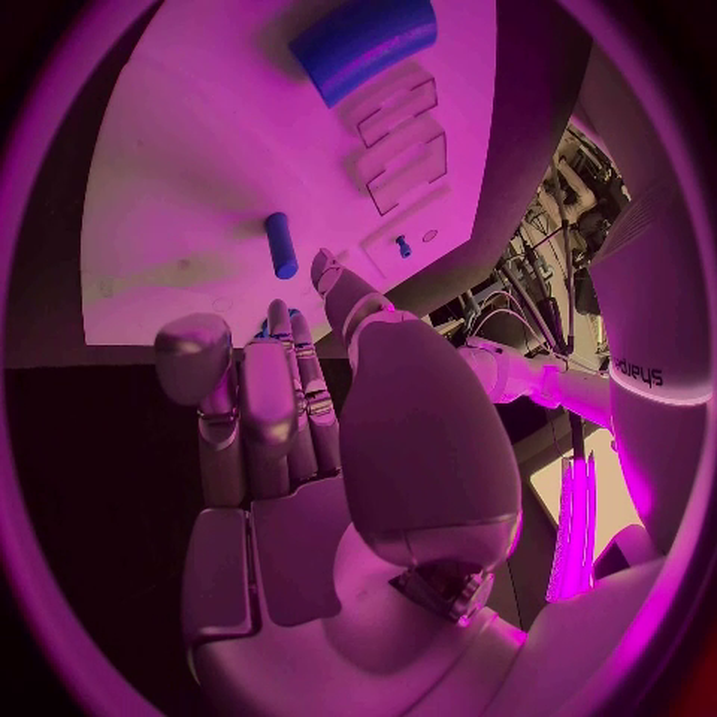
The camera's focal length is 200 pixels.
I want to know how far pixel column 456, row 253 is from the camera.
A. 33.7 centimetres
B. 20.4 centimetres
A
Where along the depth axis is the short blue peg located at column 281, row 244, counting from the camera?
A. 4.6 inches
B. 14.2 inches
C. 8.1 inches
A
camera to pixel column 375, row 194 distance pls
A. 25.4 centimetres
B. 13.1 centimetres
B
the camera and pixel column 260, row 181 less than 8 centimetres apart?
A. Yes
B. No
B
